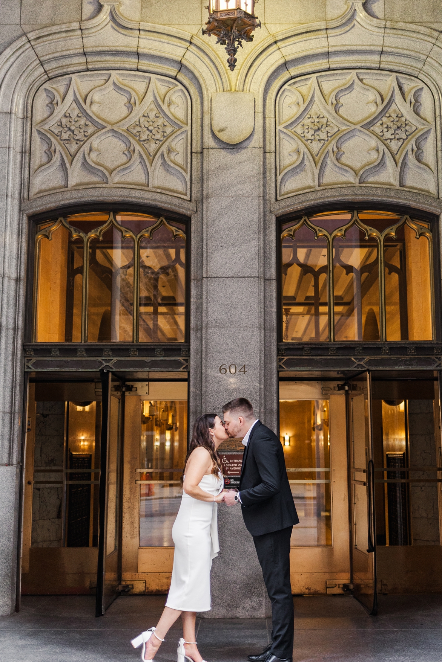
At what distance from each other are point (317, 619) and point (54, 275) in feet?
16.5

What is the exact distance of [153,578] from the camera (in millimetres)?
10498

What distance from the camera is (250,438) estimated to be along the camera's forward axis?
639 cm

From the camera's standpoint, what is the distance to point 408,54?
30.9ft

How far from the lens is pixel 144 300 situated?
941cm

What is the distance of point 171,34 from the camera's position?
372 inches

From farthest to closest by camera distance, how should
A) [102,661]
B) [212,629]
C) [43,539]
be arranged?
1. [43,539]
2. [212,629]
3. [102,661]

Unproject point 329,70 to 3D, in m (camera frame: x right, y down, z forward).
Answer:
(1.36, -3.26, 9.57)

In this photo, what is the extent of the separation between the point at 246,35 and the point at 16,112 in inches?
141

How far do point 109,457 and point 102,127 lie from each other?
4.08m

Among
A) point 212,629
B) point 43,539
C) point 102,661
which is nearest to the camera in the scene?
point 102,661

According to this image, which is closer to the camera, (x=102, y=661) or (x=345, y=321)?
(x=102, y=661)

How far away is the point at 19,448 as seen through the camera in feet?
29.6

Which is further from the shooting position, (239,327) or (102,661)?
(239,327)

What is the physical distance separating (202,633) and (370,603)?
2.11m

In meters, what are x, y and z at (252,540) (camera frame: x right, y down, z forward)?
(0.35, 2.33, 8.59)

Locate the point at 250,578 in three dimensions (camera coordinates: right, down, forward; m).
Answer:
(0.33, 2.72, 8.51)

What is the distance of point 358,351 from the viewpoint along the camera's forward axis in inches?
360

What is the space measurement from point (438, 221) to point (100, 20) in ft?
15.9

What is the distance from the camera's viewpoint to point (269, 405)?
8840 mm

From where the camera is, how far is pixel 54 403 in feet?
38.8

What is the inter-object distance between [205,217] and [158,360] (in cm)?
178
